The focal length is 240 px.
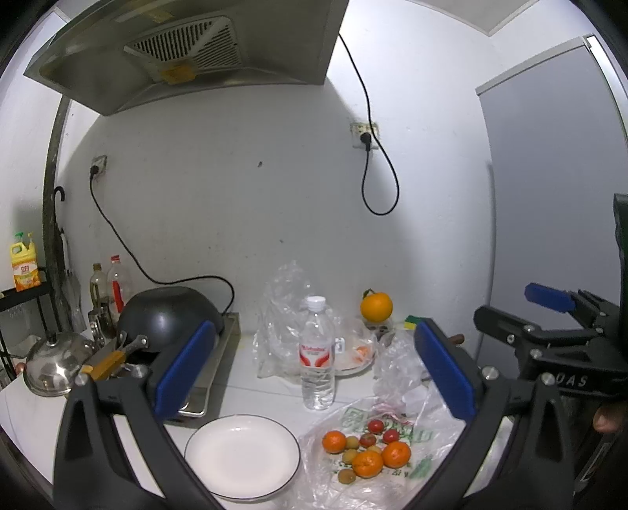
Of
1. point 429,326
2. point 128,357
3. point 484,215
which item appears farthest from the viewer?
point 484,215

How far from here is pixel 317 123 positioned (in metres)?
0.69

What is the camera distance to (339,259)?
74.5 cm

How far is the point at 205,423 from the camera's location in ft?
0.99

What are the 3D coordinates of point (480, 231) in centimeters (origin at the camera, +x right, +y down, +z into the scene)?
(67.4, -8.9, 78.8)

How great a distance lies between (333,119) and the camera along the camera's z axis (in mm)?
691

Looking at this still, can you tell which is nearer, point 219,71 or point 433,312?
point 219,71

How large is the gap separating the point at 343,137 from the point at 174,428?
876 millimetres

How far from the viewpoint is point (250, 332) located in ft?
2.44

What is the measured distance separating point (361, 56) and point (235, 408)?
1.14 m

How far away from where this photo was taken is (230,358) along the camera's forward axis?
0.59 m

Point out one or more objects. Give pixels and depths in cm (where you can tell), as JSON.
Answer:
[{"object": "empty white plate", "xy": [242, 455]}, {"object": "water bottle", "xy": [317, 353]}, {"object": "steel lid", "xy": [55, 365]}, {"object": "big orange", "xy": [376, 306], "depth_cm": 65.2}, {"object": "flattened plastic bag", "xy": [393, 471]}, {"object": "black wok", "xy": [169, 318], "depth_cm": 45.6}]

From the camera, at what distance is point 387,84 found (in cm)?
69.0

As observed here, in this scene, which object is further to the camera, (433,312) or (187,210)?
(433,312)

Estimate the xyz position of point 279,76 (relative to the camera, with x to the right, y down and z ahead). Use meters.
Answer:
(-0.109, -0.589, 0.636)

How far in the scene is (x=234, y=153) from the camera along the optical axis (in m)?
0.68

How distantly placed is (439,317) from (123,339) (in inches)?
39.59

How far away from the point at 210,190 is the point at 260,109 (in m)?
0.31
